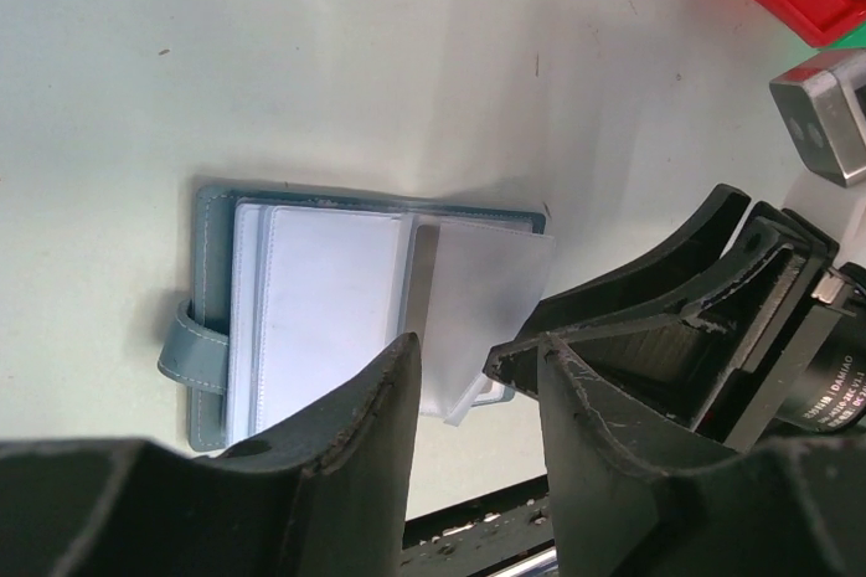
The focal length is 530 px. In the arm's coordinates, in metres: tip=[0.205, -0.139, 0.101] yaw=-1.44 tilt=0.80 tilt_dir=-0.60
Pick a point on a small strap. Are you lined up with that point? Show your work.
Small strap: at (192, 359)
Spot straight below the gripper: (361, 272)
Error right in the image ≈ -0.066 m
Error up in the image ≈ -0.019 m
Image right, in the arm's axes = (cos(yaw), sin(yaw)) = (cos(-1.44), sin(-1.44)) = (0.130, -0.991)
Image up, in the arm's axes = (-sin(yaw), cos(yaw)) = (0.991, 0.130)
Move = error right × image right + error up × image up = -0.066 × (0.130, -0.991) + (-0.019) × (0.991, 0.130) = (-0.027, 0.063) m
Target = tip + move = (0.205, -0.139) + (-0.027, 0.063) = (0.178, -0.076) m
Length of the move = √((-0.027)² + 0.063²) = 0.069 m
Lined up (within 0.02 m)? 0.069 ≥ 0.02, so no
